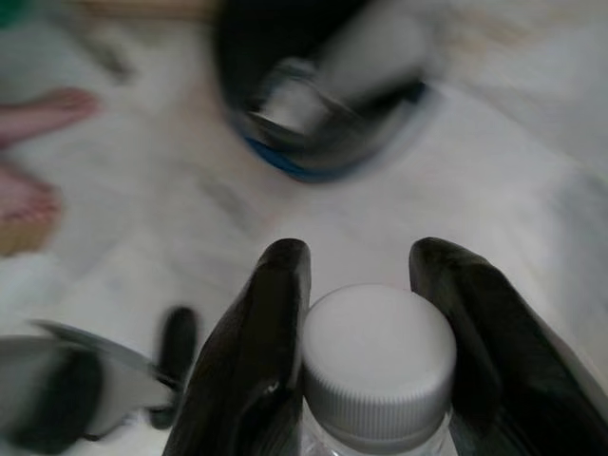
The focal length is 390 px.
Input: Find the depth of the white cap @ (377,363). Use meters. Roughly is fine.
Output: 0.06
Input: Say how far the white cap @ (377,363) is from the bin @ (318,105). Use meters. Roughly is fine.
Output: 0.63
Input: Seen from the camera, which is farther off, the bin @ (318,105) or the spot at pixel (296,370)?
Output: bin @ (318,105)
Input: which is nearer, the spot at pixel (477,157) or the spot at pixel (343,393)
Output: spot at pixel (343,393)
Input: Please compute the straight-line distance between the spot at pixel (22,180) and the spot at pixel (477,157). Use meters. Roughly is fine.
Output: 0.88
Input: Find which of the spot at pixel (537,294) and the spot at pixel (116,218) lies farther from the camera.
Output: spot at pixel (116,218)
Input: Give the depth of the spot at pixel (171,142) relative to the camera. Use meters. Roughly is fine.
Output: 0.77
